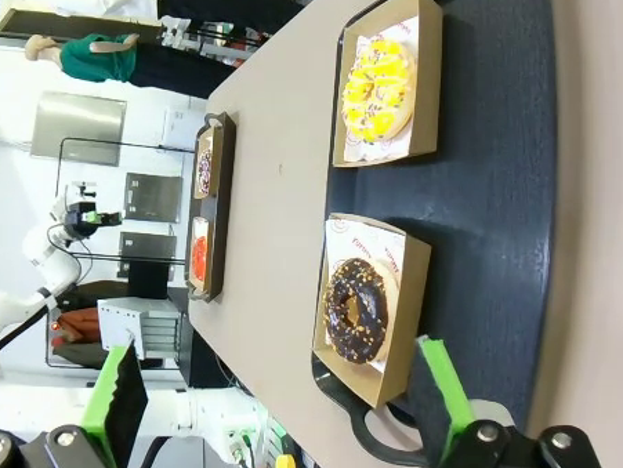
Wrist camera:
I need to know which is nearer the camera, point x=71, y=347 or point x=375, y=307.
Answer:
Of the two, point x=71, y=347 and point x=375, y=307, the one nearest the camera is point x=375, y=307.
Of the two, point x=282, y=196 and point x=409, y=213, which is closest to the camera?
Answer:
Comparing point x=282, y=196 with point x=409, y=213, the nearer to the camera is point x=409, y=213.
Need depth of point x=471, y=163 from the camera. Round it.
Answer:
Along the camera's viewing axis, point x=471, y=163 is 36 cm out.
